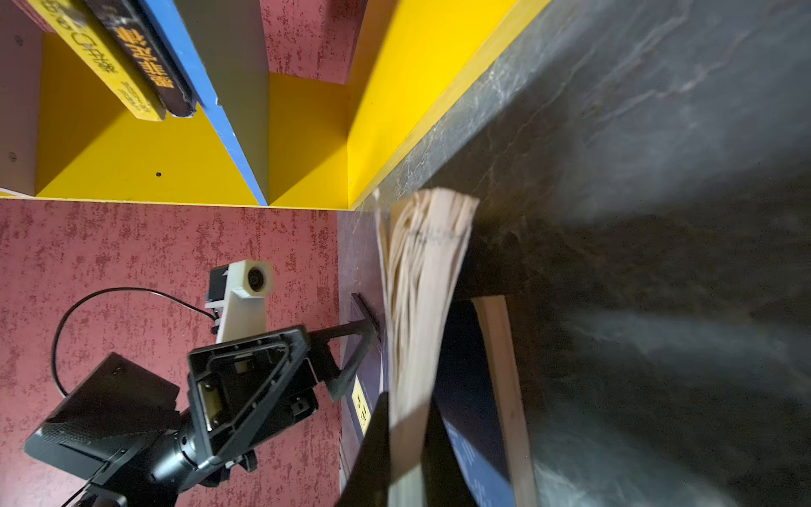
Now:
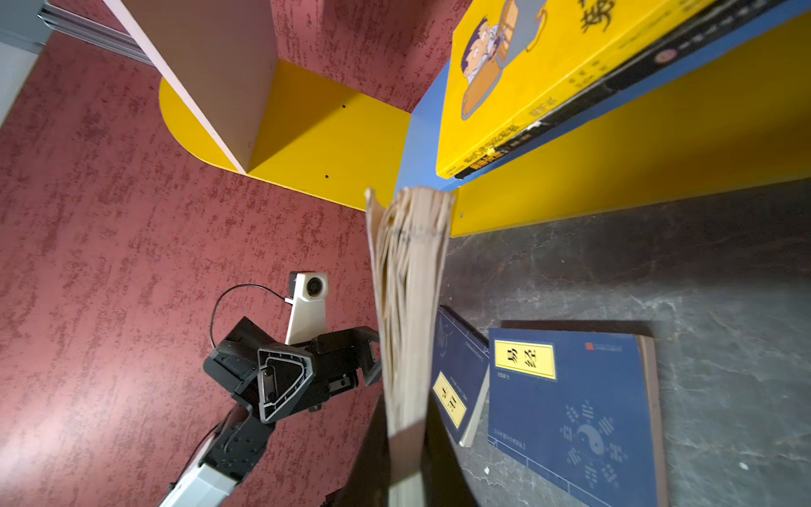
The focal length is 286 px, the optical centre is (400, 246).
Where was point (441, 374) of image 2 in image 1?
[357, 380]
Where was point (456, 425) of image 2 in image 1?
hidden
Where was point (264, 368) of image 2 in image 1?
moved
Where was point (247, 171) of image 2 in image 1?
[33, 195]
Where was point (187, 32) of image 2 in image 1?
out of view
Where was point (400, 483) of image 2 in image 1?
on the gripper
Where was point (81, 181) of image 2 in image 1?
out of view
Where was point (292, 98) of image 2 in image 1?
[78, 83]
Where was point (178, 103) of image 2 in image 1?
out of view
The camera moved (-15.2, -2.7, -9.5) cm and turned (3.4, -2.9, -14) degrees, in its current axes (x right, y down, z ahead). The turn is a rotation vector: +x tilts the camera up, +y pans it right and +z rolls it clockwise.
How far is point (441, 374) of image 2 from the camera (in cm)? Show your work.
Same point in image 1: (357, 380)
Lens distortion: small
Corrected for the turn = (357, 380) rotated by (-3.4, 2.9, 14) degrees = (337, 387)
Disparity in x = 337 - 441 = -104 px
Pixels from centre = 337 - 400 = -63 px
Depth = (focal length * move right - pixels from centre * move ahead) / disparity = (286 * (-15.2) - (-63) * (-9.5)) / (-104) = (-4347.2 - 598.5) / (-104) = -4945.7 / (-104) = 47.6 cm
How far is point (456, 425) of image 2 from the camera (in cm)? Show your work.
Same point in image 1: hidden, so can't triangulate
Estimated depth ~ 40.6 cm
